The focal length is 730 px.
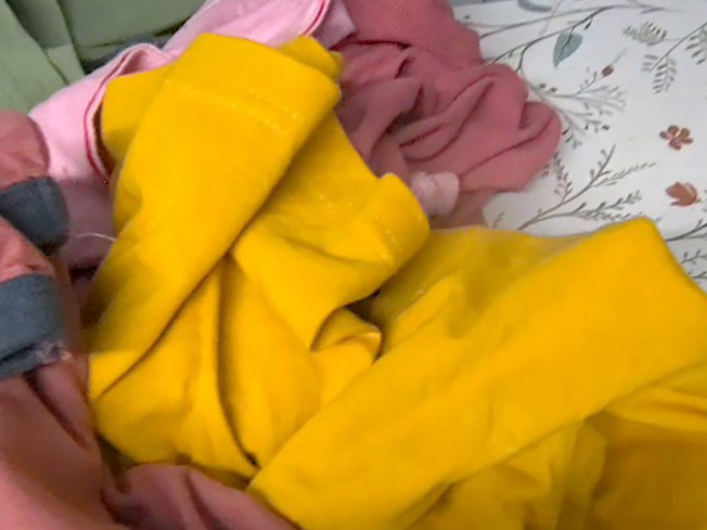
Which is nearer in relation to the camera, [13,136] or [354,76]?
[13,136]

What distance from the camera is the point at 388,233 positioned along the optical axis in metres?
0.226

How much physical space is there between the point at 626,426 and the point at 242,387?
5.17 inches

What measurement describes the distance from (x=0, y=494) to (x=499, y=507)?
13.1 cm

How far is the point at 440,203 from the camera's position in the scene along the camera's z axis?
1.040 ft

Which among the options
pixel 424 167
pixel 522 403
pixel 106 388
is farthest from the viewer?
pixel 424 167

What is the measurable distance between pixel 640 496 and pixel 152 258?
176 millimetres

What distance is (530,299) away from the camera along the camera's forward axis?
0.208 m

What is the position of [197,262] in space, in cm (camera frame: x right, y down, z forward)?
(-4.4, 0.1, 22.5)

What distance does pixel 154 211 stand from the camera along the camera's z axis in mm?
231

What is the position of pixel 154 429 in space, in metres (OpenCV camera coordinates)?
(-0.057, 0.046, 0.221)

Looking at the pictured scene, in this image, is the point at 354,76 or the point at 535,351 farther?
the point at 354,76

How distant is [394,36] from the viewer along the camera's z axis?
355 millimetres

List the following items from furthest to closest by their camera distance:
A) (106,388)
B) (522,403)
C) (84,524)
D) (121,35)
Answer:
(121,35) > (106,388) > (522,403) > (84,524)

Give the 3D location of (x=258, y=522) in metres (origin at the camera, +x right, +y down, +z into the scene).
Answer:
(-0.025, 0.067, 0.199)

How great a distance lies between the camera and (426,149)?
0.325 meters

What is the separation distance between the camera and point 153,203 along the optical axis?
232mm

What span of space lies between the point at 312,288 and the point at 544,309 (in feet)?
0.220

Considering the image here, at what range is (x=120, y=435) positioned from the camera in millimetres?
218

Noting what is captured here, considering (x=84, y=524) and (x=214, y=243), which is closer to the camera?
(x=84, y=524)

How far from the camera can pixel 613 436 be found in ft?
0.807

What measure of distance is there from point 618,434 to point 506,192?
0.144 meters

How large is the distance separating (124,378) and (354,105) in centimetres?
13.3
